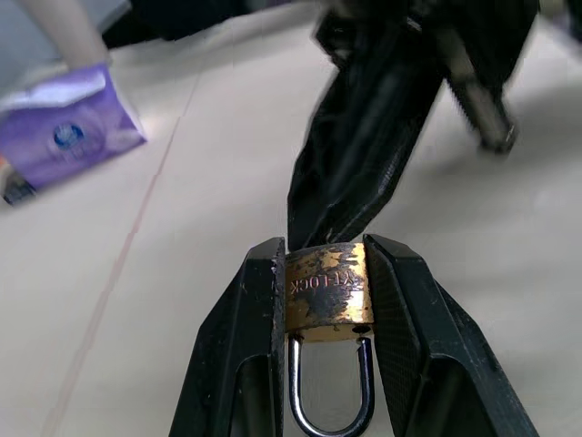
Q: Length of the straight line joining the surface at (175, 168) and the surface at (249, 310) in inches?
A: Approximately 12 inches
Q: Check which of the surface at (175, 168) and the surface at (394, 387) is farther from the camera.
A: The surface at (175, 168)
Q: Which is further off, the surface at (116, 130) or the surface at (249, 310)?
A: The surface at (116, 130)
